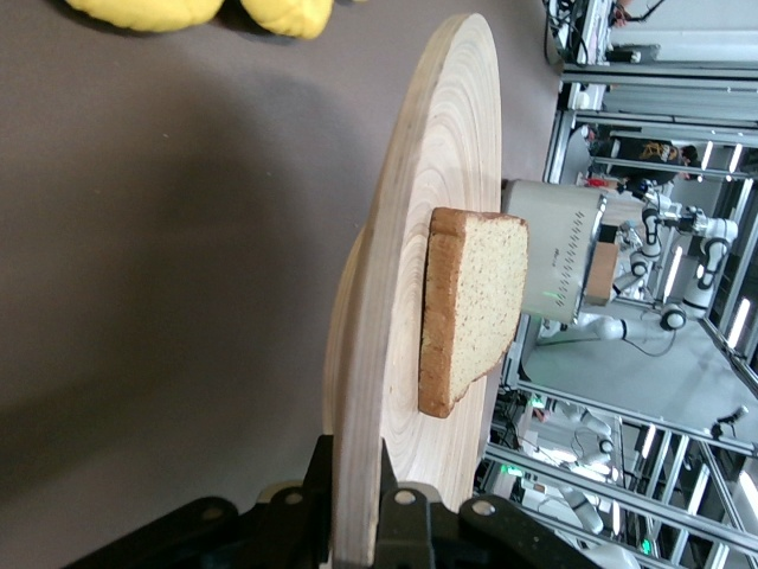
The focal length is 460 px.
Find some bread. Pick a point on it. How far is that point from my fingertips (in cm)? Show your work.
Where the fingertips would meet: pixel (354, 463), depth ≈ 16.4 cm
Bread: pixel (477, 249), depth ≈ 22.6 cm
Forward = object depth - fingertip depth = 22.6 - 16.4 = 6.2 cm
Right of the fingertips ≈ 5.7 cm
Down from the fingertips ≈ -8.2 cm
Total distance = √(forward² + right² + down²) = √(6.2² + 5.7² + (-8.2)²) = 11.8 cm
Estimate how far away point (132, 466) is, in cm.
21.6
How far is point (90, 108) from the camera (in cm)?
16.5
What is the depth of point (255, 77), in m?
0.235
